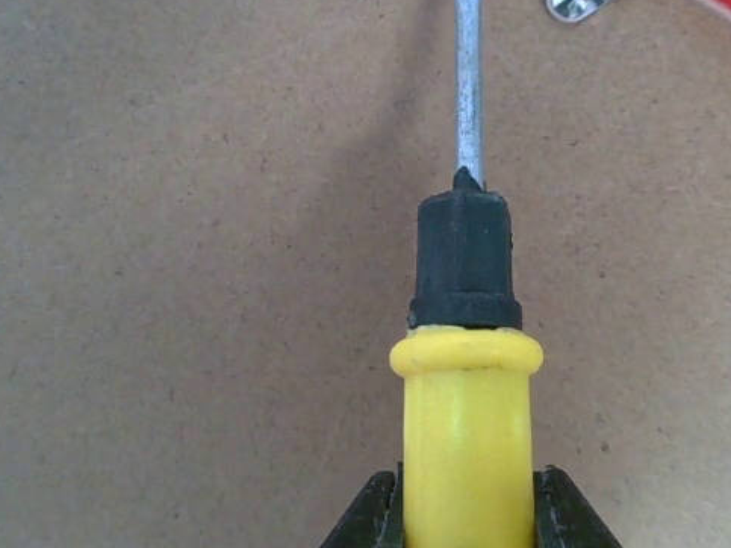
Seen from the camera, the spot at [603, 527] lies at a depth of 7.0 cm.
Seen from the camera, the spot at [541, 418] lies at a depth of 10.7 cm.
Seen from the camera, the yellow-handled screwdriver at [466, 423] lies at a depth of 7.4 cm.
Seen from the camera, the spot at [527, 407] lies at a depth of 7.8 cm.
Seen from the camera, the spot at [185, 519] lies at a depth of 11.9 cm.
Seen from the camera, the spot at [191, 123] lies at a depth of 12.0 cm.
